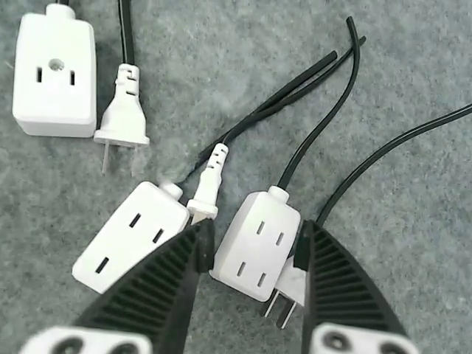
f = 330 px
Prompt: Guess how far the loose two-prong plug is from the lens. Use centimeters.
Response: 14.7 centimeters.

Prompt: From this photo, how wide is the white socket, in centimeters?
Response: 3.2 centimeters.

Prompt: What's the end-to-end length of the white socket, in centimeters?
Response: 5.5 centimeters.

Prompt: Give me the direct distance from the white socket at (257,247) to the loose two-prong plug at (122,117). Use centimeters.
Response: 8.6 centimeters.

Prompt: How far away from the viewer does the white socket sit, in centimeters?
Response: 15.8 centimeters.

